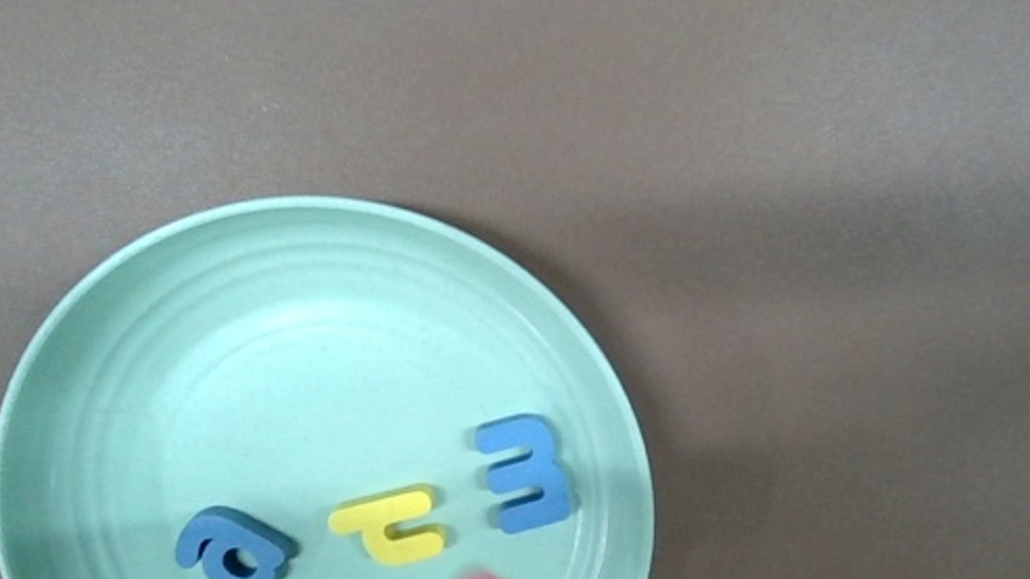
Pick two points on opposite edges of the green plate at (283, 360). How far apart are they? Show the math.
Physical size ≈ 19.7 cm
Opposite edges: (0, 413), (647, 572)
Size in pixels = √((647 - 0)² + (572 - 413)²) = 666 px
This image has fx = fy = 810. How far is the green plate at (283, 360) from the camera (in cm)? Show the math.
Depth = focal length × physical size / size in pixels = 810 × 19.7 / 666 = 24.0 cm
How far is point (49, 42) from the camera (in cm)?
23.6
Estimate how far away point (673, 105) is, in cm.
24.6
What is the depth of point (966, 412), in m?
0.273
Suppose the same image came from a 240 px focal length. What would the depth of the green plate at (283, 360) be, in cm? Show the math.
Depth = focal length × physical size / size in pixels = 240 × 19.7 / 666 = 7.1 cm
